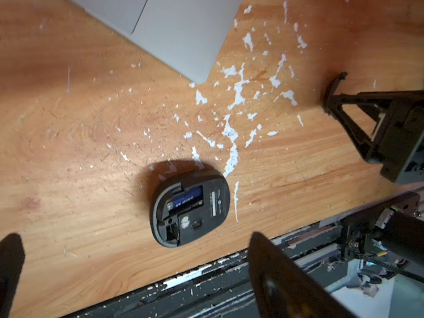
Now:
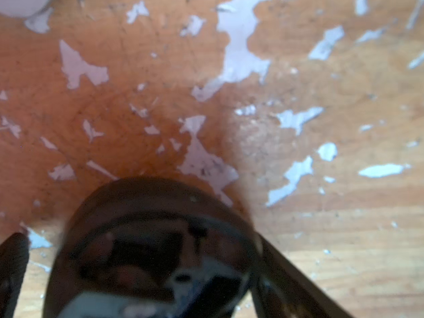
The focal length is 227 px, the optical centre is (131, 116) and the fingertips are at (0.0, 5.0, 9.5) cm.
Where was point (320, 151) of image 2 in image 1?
[257, 127]
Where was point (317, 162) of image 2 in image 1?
[257, 130]
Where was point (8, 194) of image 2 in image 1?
[167, 145]
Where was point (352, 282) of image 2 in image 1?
[270, 180]
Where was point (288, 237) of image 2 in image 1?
[252, 160]
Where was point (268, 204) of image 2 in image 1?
[245, 146]
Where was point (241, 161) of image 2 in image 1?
[239, 130]
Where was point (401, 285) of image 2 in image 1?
[283, 180]
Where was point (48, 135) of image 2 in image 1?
[187, 120]
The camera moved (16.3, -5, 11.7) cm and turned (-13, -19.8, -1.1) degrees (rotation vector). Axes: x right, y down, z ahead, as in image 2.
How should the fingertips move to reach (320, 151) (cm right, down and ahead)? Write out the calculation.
Match in image 1: (257, 127)
Lens distortion: small
Without the rotation = (257, 127) rotated by (13, 19.8, 1.1) degrees = (395, 74)
Parallax in y = 74 - 151 = -77 px
Pixels from centre = 74 - 116 = -42 px
Depth = (focal length * move down - pixels from centre * move ahead) / parallax = (227 * (-5) - (-42) * 11.7) / (-77) = (-1135 - (-491.4)) / (-77) = -643.6 / (-77) = 8.4 cm
Right of the camera = (x - centre x) * depth / focal length = (320 - 131) * 8.4 / 227 = 7.0 cm
Down from the camera = (y - centre y) * depth / focal length = (151 - 116) * 8.4 / 227 = 1.3 cm
From the fingertips = (right, down, depth) - fingertips = (7.0, 1.3, 8.4) - (0.0, 5.0, 9.5) = (7.0, -3.7, -1.1) cm
Between the fingers? no
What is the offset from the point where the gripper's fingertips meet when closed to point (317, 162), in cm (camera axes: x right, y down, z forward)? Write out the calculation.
Match in image 1: (257, 130)
Lens distortion: small
Without the rotation = (257, 130) rotated by (13, 19.8, 1.1) degrees = (394, 78)
Parallax in y = 78 - 162 = -84 px
Pixels from centre = 78 - 116 = -38 px
Depth = (focal length * move down - pixels from centre * move ahead) / parallax = (227 * (-5) - (-38) * 11.7) / (-84) = (-1135 - (-444.6)) / (-84) = -690.4 / (-84) = 8.2 cm
Right of the camera = (x - centre x) * depth / focal length = (317 - 131) * 8.2 / 227 = 6.7 cm
Down from the camera = (y - centre y) * depth / focal length = (162 - 116) * 8.2 / 227 = 1.7 cm
From the fingertips = (right, down, depth) - fingertips = (6.7, 1.7, 8.2) - (0.0, 5.0, 9.5) = (6.7, -3.3, -1.3) cm
Between the fingers? no
